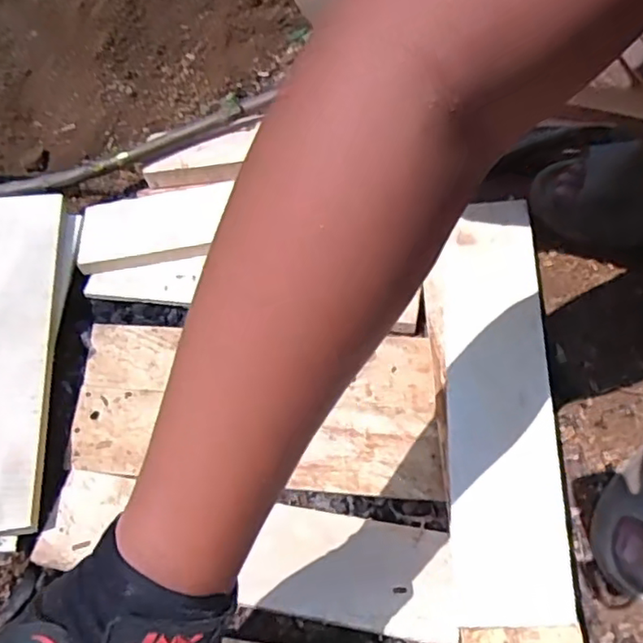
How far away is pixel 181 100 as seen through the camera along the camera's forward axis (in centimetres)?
88.1

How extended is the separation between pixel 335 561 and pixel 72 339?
402mm

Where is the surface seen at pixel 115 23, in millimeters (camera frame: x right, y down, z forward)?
(-305, -442, 894)

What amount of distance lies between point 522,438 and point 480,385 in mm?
58

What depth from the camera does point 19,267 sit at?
701 millimetres

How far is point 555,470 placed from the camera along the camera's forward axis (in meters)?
0.521

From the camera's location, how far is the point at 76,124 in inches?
35.16

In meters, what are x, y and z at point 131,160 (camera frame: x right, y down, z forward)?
(-0.253, -0.214, 0.805)

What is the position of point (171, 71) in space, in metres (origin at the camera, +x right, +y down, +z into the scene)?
(-0.223, -0.371, 0.896)

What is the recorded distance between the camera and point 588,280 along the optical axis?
25.18 inches

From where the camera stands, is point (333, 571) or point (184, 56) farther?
point (184, 56)

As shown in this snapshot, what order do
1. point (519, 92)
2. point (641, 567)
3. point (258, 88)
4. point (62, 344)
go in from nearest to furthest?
point (519, 92) < point (641, 567) < point (62, 344) < point (258, 88)

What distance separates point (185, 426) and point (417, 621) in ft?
1.190

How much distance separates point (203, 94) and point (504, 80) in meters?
0.754

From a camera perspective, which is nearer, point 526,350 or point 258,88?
point 526,350

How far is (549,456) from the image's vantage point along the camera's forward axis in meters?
0.526

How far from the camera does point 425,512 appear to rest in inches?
22.60

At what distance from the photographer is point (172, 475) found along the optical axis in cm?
26.7

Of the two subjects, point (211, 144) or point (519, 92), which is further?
point (211, 144)

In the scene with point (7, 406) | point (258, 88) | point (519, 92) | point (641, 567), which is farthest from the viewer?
point (258, 88)

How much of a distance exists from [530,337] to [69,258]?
53.8 centimetres

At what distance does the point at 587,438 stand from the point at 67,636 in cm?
47.7

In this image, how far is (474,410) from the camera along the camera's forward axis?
0.542m
